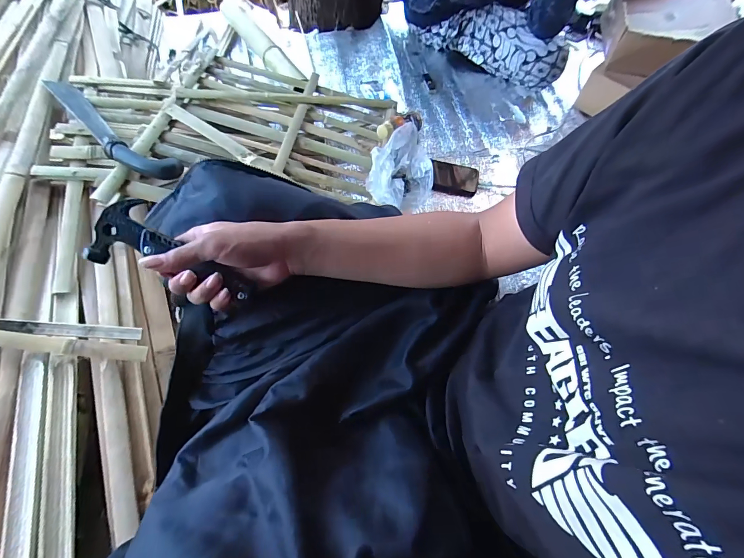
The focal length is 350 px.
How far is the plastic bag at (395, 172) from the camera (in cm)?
76.5
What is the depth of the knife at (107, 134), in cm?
65.7
